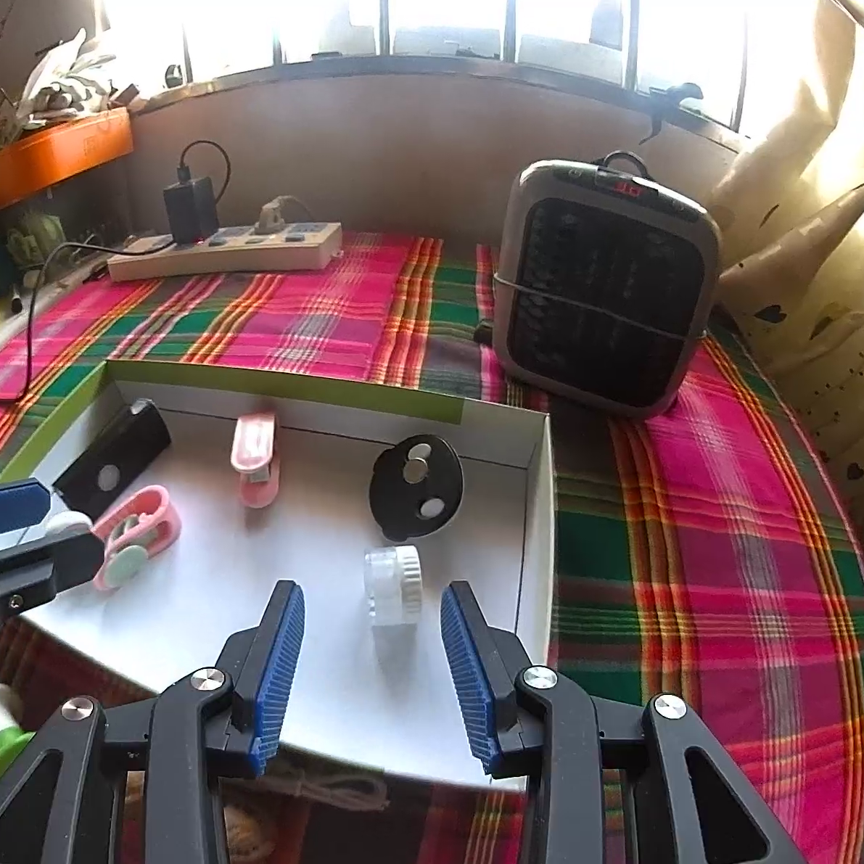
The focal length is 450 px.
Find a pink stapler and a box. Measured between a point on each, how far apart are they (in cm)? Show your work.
Pink stapler: pixel (252, 455), depth ≈ 18.0 cm
Box: pixel (373, 697), depth ≈ 13.9 cm
Difference in the image plane ≈ 9.7 cm
Depth difference = 18.0 − 13.9 = 4.1 cm
Straight-line distance = √(difference in the image plane² + depth difference²) = √(9.7² + 4.1²) = 10.5 cm
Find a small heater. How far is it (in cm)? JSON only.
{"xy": [607, 271], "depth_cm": 17.5}
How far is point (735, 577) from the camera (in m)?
0.160
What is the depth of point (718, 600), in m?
0.154
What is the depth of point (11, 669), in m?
0.137
